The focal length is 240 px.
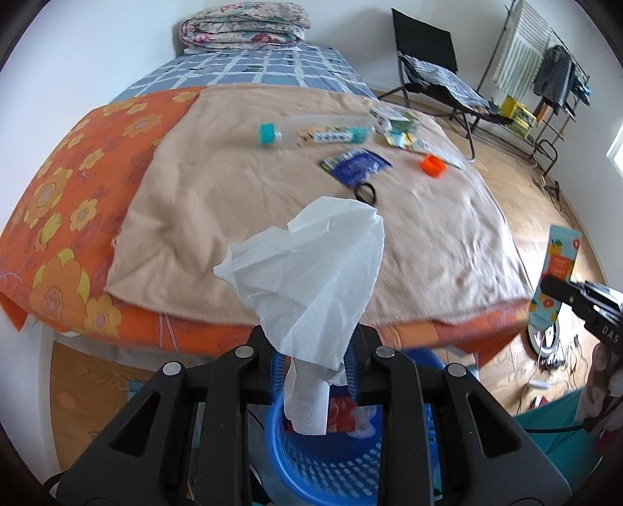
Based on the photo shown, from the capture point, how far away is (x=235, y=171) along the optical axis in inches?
11.99

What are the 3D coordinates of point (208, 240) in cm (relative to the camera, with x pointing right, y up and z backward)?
(-11.4, 0.6, -24.4)

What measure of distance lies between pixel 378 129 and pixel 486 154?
1572 millimetres

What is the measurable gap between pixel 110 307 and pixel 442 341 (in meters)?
0.380

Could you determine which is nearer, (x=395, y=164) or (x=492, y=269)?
(x=492, y=269)

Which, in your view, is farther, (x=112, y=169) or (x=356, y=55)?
(x=356, y=55)

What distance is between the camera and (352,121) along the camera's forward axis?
0.348 meters

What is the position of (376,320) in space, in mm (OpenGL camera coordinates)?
(66, -78, -235)

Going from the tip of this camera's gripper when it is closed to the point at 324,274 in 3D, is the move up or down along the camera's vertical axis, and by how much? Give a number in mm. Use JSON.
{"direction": "up", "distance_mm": 26}

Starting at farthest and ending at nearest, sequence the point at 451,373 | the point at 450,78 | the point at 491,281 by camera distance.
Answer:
the point at 450,78 → the point at 491,281 → the point at 451,373

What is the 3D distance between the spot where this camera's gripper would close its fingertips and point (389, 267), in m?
0.168

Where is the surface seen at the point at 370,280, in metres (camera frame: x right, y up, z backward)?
(0.020, -0.012, -0.082)

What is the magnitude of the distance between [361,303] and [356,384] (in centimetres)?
2.9

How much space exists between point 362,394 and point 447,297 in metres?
0.251

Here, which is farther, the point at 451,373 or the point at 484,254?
the point at 484,254

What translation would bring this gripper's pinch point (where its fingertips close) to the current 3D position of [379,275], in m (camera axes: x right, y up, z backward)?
(0.076, 0.001, -0.133)

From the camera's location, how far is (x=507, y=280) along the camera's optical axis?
30.5 cm

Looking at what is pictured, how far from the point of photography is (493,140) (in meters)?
1.621

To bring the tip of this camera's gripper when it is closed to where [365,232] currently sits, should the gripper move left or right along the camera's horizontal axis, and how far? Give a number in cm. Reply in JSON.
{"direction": "right", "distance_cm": 1.9}

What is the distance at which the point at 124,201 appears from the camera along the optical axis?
0.867ft

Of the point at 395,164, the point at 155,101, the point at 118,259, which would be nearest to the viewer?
the point at 118,259

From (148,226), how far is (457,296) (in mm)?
396

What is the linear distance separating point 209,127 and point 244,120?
6.6cm

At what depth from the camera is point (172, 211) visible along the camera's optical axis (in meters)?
0.249

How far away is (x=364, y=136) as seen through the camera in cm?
36.2

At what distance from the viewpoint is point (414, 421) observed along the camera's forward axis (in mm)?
45

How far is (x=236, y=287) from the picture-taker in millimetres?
85
